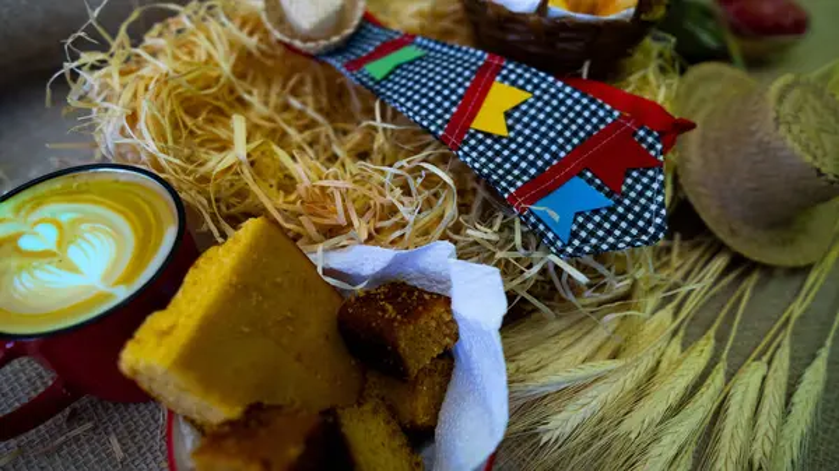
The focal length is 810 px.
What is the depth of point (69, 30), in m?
0.52
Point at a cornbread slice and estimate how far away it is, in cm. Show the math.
Pixel: (246, 333)
Opposite edges: (120, 364), (336, 313)
Span in the image = sqrt((336 - 120)^2 + (364 - 313)^2) = 222 px
True span: about 8.6 cm
Depth = focal length * true span / span in the image = 810 * 8.6 / 222 = 31.4 cm
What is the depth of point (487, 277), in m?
0.34
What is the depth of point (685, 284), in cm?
45.8
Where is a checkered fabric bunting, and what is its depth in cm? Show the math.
Pixel: (529, 139)
Opposite edges: (353, 38), (663, 222)
Span in the image = sqrt((663 - 353)^2 + (222 - 38)^2) = 360 px
True span: about 18.7 cm
Depth = focal length * true span / span in the image = 810 * 18.7 / 360 = 42.1 cm
